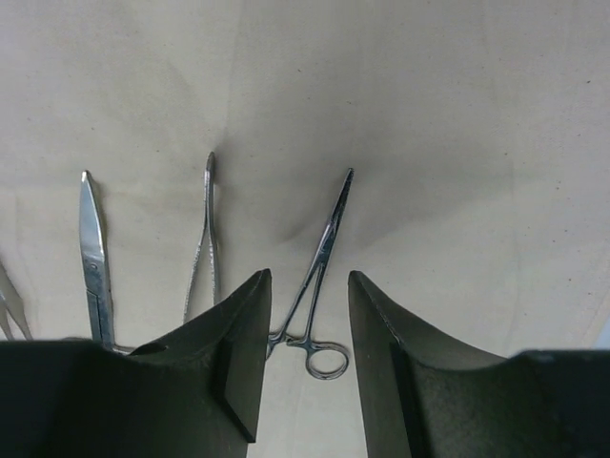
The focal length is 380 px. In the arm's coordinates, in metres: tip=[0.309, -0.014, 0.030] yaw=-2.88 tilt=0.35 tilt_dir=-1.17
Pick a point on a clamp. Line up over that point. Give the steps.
Clamp: at (324, 234)
Where the gripper would land: (311, 255)
Offset right in the image ≈ 0.005 m
Offset up in the image ≈ 0.011 m
Image right, in the arm's axes = (cos(yaw), sin(yaw)) = (cos(-2.88), sin(-2.88)) = (-0.966, -0.259)
Image up, in the arm's axes = (-sin(yaw), cos(yaw)) = (0.259, -0.966)
Move = offset right × image right + offset up × image up = 0.005 × (-0.966, -0.259) + 0.011 × (0.259, -0.966) = (-0.002, -0.012) m
Target = tip + move = (0.309, -0.014) + (-0.002, -0.012) = (0.307, -0.026) m
Distance to move = √((-0.002)² + (-0.012)²) = 0.012 m
Lined up before moving (within 0.02 m)? 0.012 < 0.02, so yes
